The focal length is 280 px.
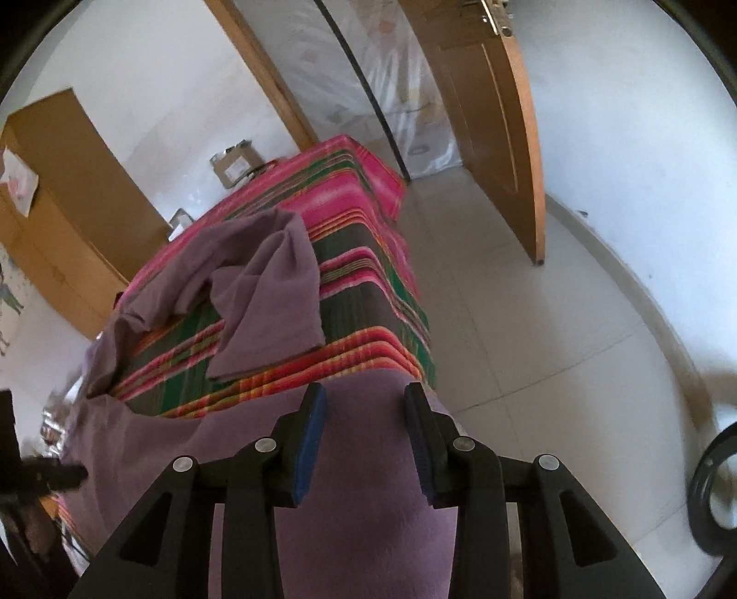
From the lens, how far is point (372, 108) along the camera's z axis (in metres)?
1.341

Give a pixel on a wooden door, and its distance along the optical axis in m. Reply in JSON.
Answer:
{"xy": [498, 120], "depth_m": 0.715}

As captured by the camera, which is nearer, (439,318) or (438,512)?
(438,512)

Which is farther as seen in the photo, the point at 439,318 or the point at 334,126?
the point at 334,126

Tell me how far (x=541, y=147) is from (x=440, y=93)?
2.532 feet

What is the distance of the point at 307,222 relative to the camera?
0.899 ft

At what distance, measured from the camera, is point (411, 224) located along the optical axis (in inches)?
56.21

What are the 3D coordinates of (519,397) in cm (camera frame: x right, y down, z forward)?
(44.0, 23.5, 71.7)

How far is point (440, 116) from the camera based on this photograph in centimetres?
138.8

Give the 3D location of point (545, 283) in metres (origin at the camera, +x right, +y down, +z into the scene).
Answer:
(0.649, -0.120, 0.888)

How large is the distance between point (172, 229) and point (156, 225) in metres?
0.122

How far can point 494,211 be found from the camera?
4.015 ft

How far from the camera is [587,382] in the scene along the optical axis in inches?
24.98

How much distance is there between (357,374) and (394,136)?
5.792 feet

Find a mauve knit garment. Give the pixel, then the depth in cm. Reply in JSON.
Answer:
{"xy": [258, 286], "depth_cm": 18.6}

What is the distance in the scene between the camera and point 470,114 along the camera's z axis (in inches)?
38.00

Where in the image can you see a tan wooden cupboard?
[60, 184]

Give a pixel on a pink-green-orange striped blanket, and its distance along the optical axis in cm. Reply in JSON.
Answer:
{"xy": [369, 272], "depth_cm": 18.9}

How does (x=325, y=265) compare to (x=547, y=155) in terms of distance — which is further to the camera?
(x=547, y=155)

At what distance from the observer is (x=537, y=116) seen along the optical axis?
77.9cm

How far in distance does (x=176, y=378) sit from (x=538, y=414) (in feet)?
2.696
